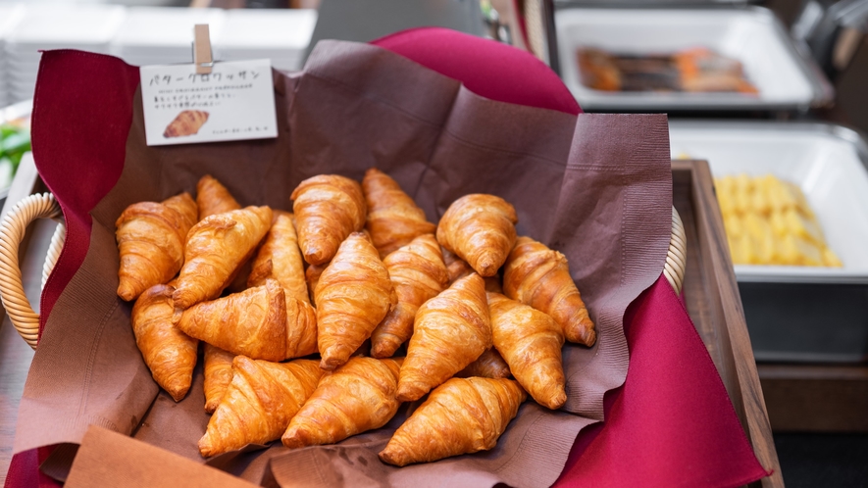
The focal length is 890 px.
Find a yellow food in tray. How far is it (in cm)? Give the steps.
Location: (771, 222)
Edge pixels: (714, 184), (840, 267)
Span in pixels = √((840 - 714)² + (267 - 184)²) = 151 px
Actual span ≈ 16.8 cm
Depth = focal length × actual span / span in pixels = 890 × 16.8 / 151 = 99.0 cm
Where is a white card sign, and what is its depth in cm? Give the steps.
Location: (208, 103)
Edge pixels: (143, 105), (274, 100)
Span in pixels = √((274 - 143)² + (105 - 100)²) = 131 px
Actual span ≈ 10.9 cm
Depth = focal length × actual span / span in pixels = 890 × 10.9 / 131 = 74.1 cm
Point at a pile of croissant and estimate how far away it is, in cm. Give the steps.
Location: (343, 310)
Edge pixels: (120, 290), (590, 341)
Span in pixels = √((590 - 120)² + (341 - 290)²) = 473 px
Actual span ≈ 33.9 cm
Depth = focal length × actual span / span in pixels = 890 × 33.9 / 473 = 63.8 cm
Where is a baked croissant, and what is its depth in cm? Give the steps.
Location: (456, 421)
Edge pixels: (380, 457), (521, 388)
Span in pixels = √((521 - 380)² + (457 - 388)²) = 157 px
Actual span ≈ 10.4 cm
Depth = focal length × actual span / span in pixels = 890 × 10.4 / 157 = 59.0 cm
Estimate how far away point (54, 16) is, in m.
0.999
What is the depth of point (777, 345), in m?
0.902
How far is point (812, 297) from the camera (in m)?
0.886
